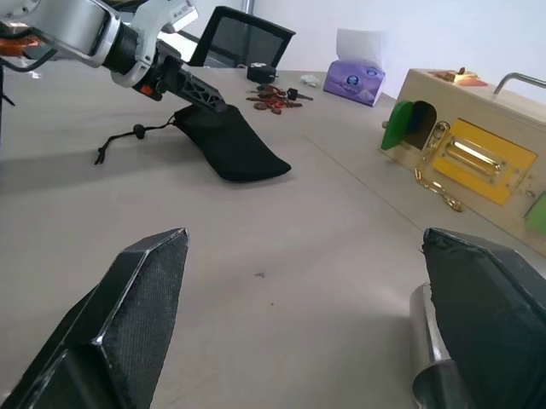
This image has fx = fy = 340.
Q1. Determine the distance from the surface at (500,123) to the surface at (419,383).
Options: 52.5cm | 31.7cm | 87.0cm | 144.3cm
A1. 31.7cm

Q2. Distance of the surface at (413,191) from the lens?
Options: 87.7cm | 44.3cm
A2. 44.3cm

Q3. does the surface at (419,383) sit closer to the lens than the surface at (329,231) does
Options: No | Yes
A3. Yes

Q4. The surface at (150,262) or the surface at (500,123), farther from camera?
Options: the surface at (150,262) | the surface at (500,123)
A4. the surface at (500,123)

